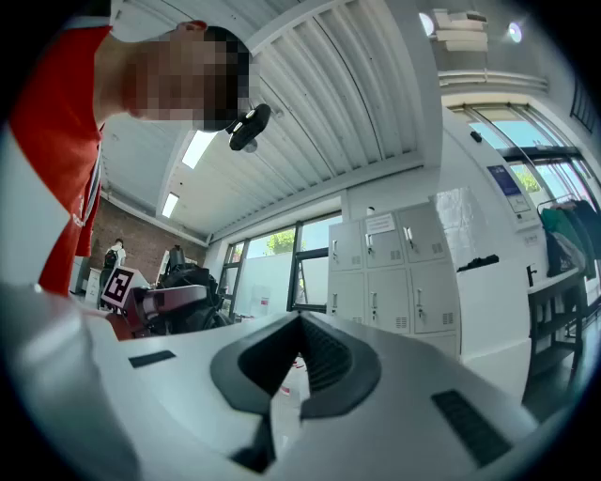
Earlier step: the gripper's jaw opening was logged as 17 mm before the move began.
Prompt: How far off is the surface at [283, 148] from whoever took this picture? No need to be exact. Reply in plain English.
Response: The surface at [283, 148] appears at a camera distance of 1.7 meters.

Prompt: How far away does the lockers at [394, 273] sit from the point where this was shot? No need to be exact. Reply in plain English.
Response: The lockers at [394, 273] are at a depth of 0.8 meters.

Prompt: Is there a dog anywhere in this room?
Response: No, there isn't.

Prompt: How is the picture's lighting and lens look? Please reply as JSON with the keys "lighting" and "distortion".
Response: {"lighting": "bright, with daylight from windows and ceiling lights on", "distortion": "strong fisheye curve with dark corners"}

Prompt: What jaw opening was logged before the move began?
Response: The logged jaw opening was 17 mm.

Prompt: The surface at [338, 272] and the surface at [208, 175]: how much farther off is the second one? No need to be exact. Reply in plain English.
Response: The distance from the camera to the surface at [208, 175] exceeds that to the surface at [338, 272] by 1.0 meters.

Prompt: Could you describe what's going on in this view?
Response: A wide fisheye view shows a bright indoor room with a ribbed white ceiling, large windows and a bank of grey metal doors with handles. A person in a red and white top, with a blurred-out face, leans in at the upper left. The gripper's pale body and dark jaws fill the foreground, and another device with a black-and-white square marker sits off to the left.

